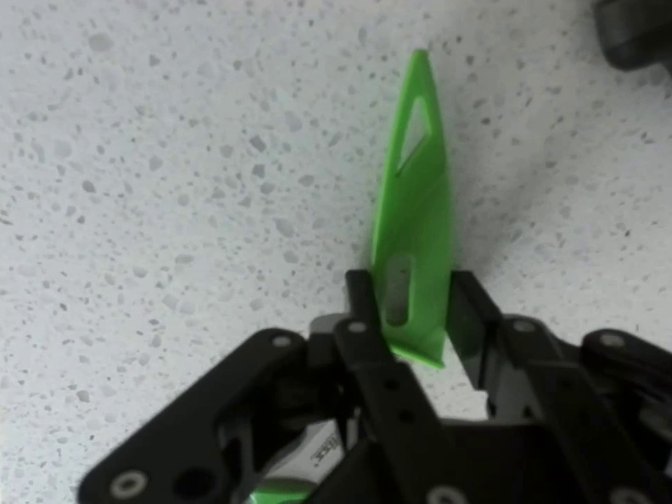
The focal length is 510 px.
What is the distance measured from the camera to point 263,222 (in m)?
0.162

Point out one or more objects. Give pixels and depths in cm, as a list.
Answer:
- green sheath [426,211]: 15.8 cm
- speckled pale countertop [177,211]: 15.7 cm

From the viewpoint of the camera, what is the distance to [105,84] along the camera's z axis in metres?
0.141

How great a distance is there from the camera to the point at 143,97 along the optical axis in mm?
143

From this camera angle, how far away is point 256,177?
156mm

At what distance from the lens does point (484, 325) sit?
13.6cm

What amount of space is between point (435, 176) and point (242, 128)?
58 millimetres

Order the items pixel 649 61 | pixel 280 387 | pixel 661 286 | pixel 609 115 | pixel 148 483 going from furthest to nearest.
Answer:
pixel 661 286 → pixel 609 115 → pixel 649 61 → pixel 280 387 → pixel 148 483

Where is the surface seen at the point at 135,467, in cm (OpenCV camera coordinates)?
(-3.2, 3.5, 8.1)

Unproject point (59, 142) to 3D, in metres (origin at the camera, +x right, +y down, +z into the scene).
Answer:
(-0.080, -0.032, 0.146)

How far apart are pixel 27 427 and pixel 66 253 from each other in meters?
0.074

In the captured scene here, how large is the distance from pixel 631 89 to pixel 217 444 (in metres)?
0.151

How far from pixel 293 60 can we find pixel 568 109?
0.083 m

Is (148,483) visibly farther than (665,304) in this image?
No

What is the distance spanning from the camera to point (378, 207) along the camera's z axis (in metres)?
0.163

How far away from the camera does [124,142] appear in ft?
0.484

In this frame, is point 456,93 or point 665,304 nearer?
point 456,93

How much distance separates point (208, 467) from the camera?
0.274 ft
